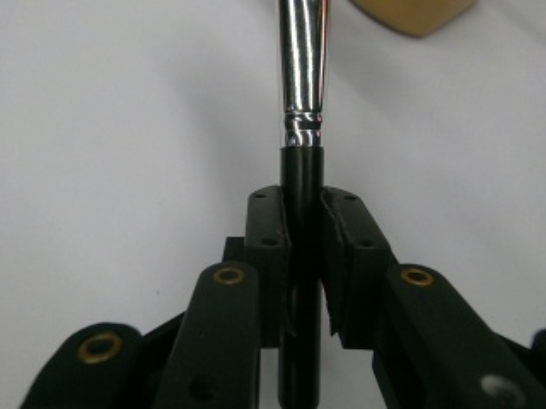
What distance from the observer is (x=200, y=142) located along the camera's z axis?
0.148 metres

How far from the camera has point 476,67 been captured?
6.51 inches

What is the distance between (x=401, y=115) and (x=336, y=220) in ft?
0.308

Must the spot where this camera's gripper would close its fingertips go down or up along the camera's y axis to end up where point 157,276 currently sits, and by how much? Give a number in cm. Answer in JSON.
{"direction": "down", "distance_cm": 1.9}

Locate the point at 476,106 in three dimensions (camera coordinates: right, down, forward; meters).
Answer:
(0.086, -0.042, 0.157)

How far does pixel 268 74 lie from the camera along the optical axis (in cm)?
16.1

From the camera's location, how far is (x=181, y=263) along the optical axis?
13.0cm

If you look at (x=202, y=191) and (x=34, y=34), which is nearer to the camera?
(x=202, y=191)

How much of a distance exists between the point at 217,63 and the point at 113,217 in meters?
0.080

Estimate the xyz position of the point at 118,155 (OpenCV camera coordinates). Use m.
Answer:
(-0.061, -0.019, 0.145)

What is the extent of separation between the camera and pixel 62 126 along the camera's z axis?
150 millimetres

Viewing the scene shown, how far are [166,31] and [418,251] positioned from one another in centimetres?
14.5

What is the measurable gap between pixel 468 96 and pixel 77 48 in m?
0.174

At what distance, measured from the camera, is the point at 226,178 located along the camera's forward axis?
0.468ft

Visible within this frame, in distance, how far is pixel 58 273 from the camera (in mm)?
129

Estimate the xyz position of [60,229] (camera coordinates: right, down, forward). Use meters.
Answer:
(-0.078, 0.009, 0.134)

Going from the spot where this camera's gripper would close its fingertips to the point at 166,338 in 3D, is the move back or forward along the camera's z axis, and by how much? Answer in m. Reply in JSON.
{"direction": "back", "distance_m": 0.051}

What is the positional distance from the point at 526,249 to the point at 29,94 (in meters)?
0.206

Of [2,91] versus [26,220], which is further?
[2,91]

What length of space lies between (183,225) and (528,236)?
0.415 ft

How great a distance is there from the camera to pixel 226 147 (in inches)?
5.81

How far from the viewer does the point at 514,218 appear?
139 millimetres

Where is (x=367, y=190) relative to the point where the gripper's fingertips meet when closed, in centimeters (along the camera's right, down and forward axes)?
(2.8, -1.2, 2.9)

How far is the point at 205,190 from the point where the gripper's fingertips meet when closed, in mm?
45
